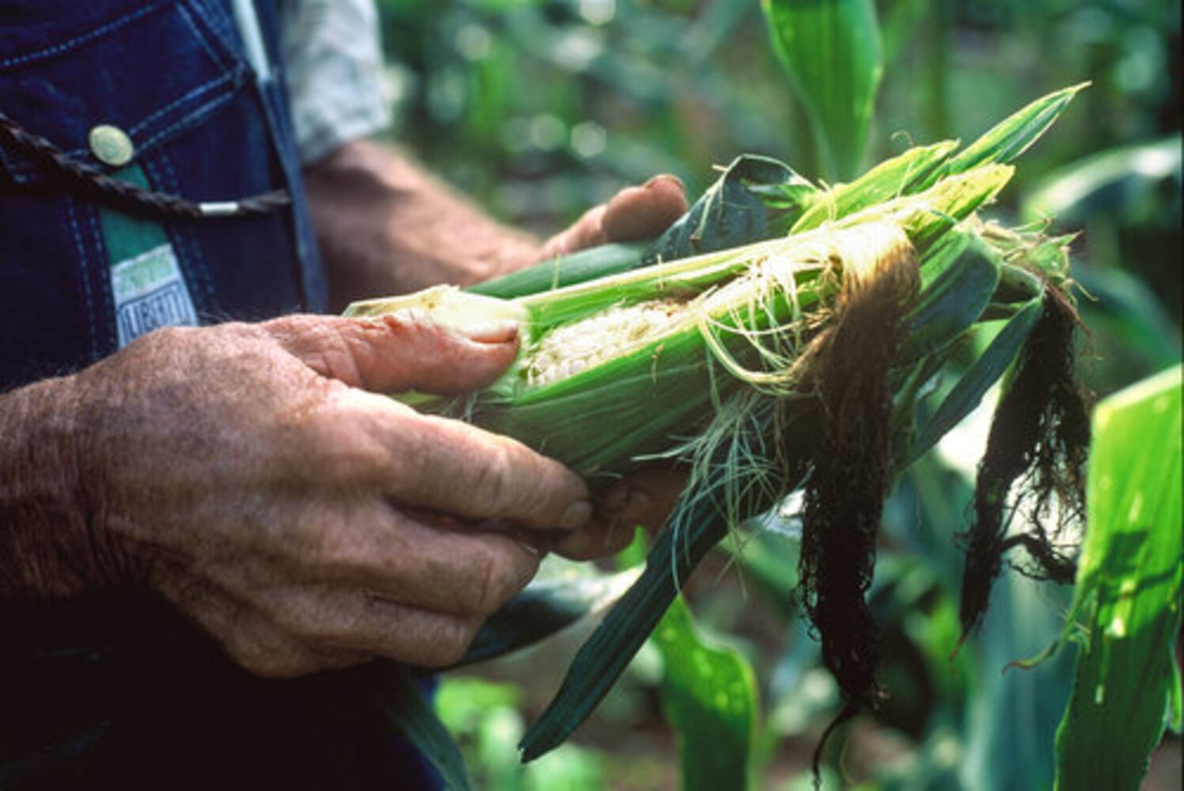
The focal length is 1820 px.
Could you tell me the width of the white fabric label? A rough figure will do. Use a full sentence. The width across the white fabric label works out to 3 cm.
For this image, determine the depth of the green corn husk near <750, 347>. A rough figure will do. Use a full sentence. In camera coordinates, the green corn husk near <750, 347> has a depth of 55 cm.
